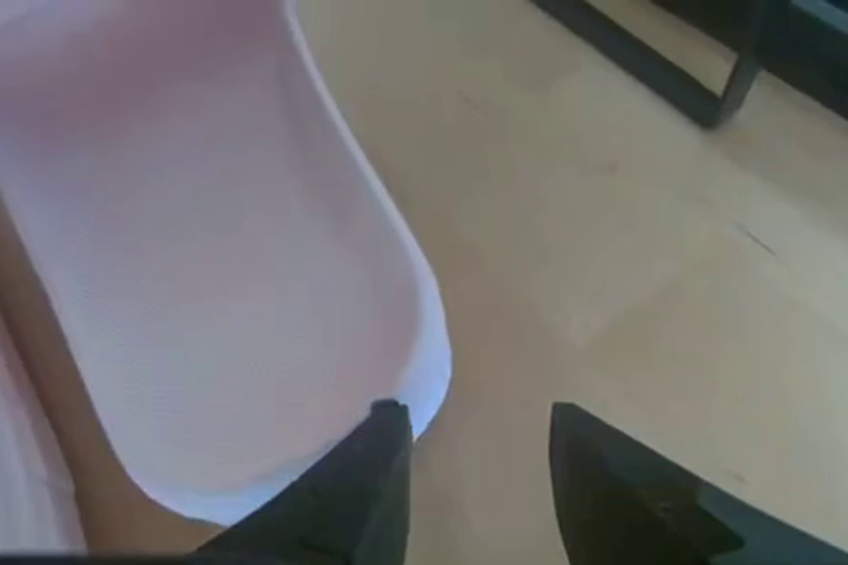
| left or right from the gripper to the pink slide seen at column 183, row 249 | Left |
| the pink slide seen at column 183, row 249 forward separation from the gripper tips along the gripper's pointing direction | 65 millimetres |
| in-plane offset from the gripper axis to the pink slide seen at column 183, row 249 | 74 millimetres to the left, 21 millimetres up |
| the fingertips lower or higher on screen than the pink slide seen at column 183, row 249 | Lower |
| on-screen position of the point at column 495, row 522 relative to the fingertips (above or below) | Below |
